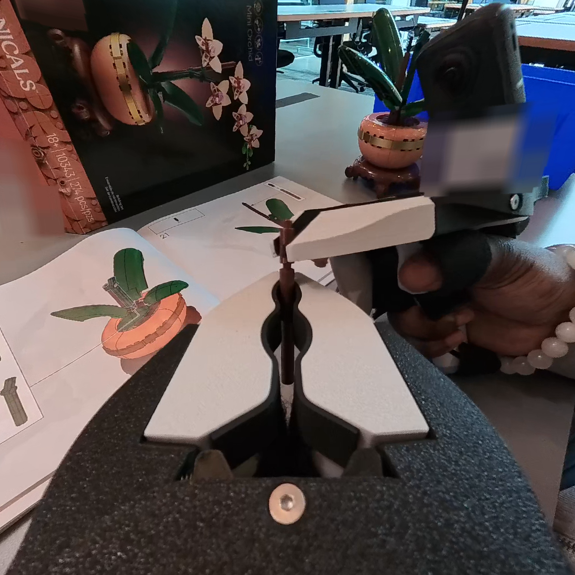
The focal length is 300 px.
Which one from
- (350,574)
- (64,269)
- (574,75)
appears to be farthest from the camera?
(574,75)

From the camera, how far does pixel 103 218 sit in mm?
295

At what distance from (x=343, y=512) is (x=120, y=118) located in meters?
0.321

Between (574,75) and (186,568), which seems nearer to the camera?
(186,568)

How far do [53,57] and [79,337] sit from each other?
197 millimetres

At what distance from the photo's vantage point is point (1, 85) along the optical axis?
20.7 centimetres

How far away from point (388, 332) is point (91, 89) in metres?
0.290

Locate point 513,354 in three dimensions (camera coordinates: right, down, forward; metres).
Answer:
(0.129, 0.039, 0.169)

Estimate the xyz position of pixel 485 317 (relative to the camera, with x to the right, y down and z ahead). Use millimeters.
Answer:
(111, 18, 167)

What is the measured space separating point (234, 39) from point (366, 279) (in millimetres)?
297

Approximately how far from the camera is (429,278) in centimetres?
12.4

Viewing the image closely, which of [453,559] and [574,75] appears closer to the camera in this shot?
[453,559]

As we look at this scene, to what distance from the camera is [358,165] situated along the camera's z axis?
37.2 centimetres

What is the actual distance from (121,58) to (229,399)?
0.968ft

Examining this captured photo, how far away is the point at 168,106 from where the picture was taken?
0.287m

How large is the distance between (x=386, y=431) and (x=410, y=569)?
0.024m

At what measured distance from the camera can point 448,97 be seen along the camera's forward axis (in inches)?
6.80

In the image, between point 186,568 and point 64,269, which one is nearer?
point 186,568

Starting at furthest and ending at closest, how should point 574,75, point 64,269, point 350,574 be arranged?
point 574,75 → point 64,269 → point 350,574

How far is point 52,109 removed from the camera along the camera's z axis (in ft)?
0.753

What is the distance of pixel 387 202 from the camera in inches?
4.38

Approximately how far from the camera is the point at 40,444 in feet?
0.499

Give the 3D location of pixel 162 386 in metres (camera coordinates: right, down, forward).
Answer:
(-0.031, 0.025, 0.075)
